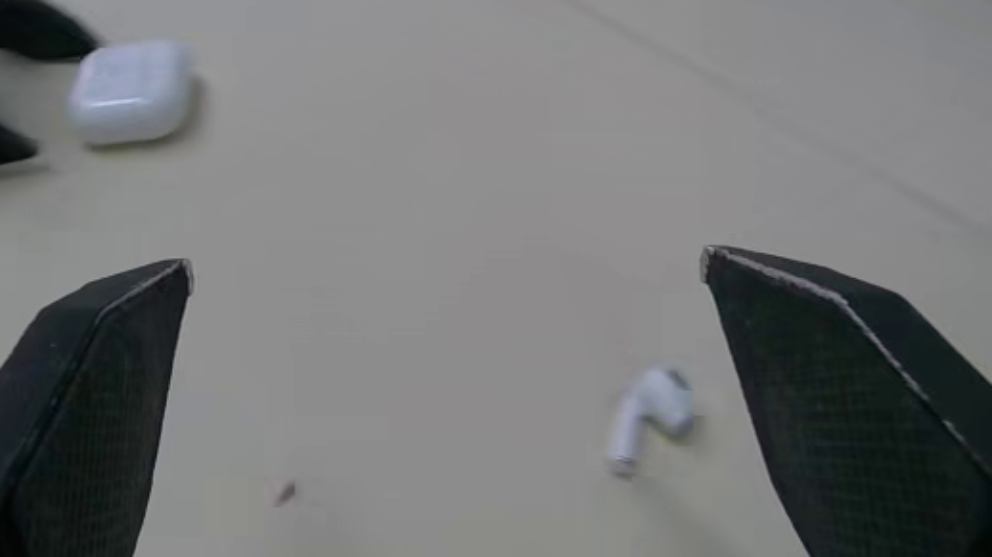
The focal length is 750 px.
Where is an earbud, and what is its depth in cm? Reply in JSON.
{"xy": [652, 412], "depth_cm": 18.1}
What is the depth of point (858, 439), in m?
0.070
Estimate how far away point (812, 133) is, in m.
0.261
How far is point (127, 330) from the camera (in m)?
0.079
